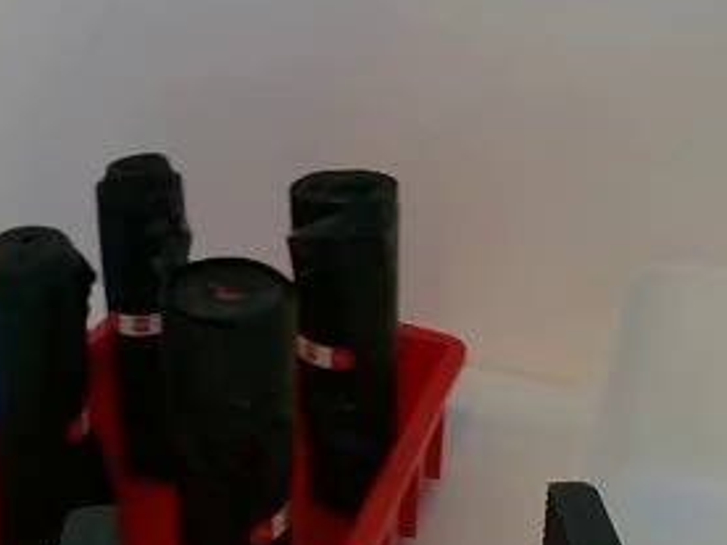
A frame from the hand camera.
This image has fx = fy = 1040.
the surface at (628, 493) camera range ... 50.9 centimeters
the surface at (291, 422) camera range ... 36.4 centimeters
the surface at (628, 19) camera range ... 51.3 centimeters
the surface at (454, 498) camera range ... 51.6 centimeters
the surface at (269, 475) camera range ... 36.5 centimeters
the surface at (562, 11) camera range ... 52.3 centimeters
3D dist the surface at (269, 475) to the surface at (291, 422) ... 2.0 centimeters
